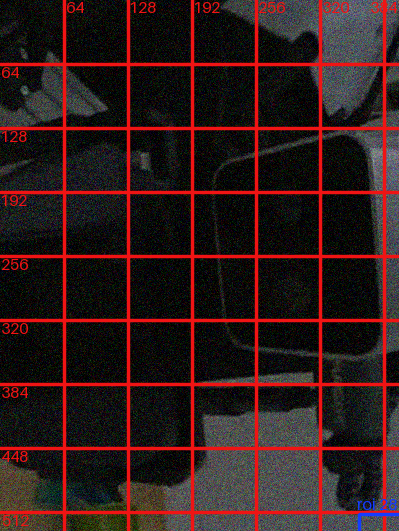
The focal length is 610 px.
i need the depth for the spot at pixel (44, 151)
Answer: In this image, the depth of the spot at pixel (44, 151) is roughly 0.173 m.
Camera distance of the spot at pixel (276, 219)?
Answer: The z-distance from the camera to the spot at pixel (276, 219) is 0.123 m.
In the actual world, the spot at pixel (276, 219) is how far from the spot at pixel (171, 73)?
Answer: The spot at pixel (171, 73) lies at a distance from the spot at pixel (276, 219) of about 0.155 m.
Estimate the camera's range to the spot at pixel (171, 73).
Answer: From where the picture was taken, the spot at pixel (171, 73) is about 0.258 m away.
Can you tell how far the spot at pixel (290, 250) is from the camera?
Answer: The spot at pixel (290, 250) is at a depth of 0.121 m.
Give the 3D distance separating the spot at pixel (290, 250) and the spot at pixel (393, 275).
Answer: Measured point to point, the spot at pixel (290, 250) and the spot at pixel (393, 275) are 0.020 m apart.
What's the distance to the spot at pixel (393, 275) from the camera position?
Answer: In camera coordinates, the spot at pixel (393, 275) has a depth of 0.110 m.
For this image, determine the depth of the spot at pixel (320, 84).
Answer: By my estimate, the spot at pixel (320, 84) is 0.272 m from the camera.
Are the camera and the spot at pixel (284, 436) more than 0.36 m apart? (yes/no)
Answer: yes
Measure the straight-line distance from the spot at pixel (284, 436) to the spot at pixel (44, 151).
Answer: distance from the spot at pixel (284, 436) to the spot at pixel (44, 151) is roughly 0.635 m
